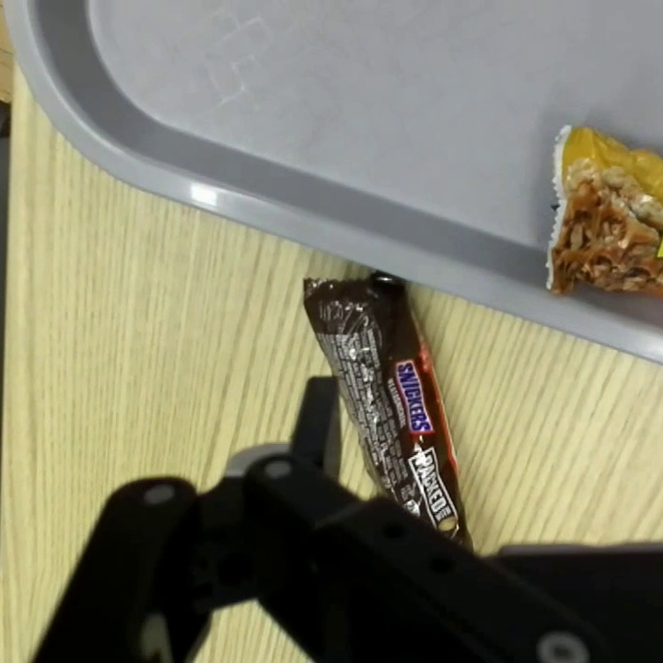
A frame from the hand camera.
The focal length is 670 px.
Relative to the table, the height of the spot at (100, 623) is 0.176 meters.
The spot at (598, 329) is 0.019 meters above the table.
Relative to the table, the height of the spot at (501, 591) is 0.169 meters.
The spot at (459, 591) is 0.169 meters above the table.
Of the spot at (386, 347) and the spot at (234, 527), the spot at (386, 347) is lower.
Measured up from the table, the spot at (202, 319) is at 0.000 meters.
